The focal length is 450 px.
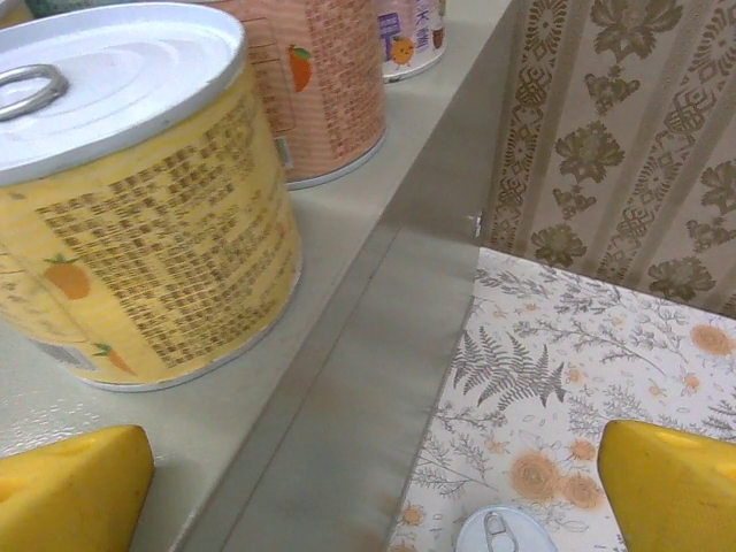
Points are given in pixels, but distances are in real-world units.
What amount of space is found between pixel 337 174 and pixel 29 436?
11.3cm

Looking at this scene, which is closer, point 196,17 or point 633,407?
point 196,17

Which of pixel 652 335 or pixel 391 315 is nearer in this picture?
pixel 391 315

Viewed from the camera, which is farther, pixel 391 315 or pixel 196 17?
pixel 391 315

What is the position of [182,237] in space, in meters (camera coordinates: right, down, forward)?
(-0.037, -0.007, 0.087)

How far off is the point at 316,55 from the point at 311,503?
14.3 centimetres

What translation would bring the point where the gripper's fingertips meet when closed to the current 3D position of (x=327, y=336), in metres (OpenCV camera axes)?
(-0.014, -0.018, 0.035)

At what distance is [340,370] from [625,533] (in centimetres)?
8.7

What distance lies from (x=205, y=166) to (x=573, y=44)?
0.441 metres

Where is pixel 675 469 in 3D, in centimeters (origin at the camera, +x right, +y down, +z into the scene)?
(5.0, 3.2, 7.3)

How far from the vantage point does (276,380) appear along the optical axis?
0.108 m

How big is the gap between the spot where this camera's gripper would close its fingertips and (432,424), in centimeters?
38.4

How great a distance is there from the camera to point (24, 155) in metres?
0.068

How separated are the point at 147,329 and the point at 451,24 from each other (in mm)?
227

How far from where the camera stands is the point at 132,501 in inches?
3.40

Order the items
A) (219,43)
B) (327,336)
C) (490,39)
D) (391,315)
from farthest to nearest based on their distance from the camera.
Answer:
1. (490,39)
2. (391,315)
3. (327,336)
4. (219,43)

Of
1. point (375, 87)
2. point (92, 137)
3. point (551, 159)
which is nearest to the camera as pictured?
point (92, 137)

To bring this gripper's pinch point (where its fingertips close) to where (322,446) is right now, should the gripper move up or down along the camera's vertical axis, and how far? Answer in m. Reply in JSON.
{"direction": "down", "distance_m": 0.021}

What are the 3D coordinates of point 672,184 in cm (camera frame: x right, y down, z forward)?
(31.1, -9.4, 45.9)

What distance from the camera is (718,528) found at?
0.213 ft

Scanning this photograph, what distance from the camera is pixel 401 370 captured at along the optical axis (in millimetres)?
243

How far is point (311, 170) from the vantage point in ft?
0.502

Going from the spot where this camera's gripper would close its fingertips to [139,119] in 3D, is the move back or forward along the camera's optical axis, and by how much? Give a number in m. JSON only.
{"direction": "back", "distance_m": 0.021}

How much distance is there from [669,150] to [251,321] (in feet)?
1.574

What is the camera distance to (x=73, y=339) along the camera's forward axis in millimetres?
94

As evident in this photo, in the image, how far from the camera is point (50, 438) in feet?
0.334

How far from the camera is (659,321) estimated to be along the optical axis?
517mm
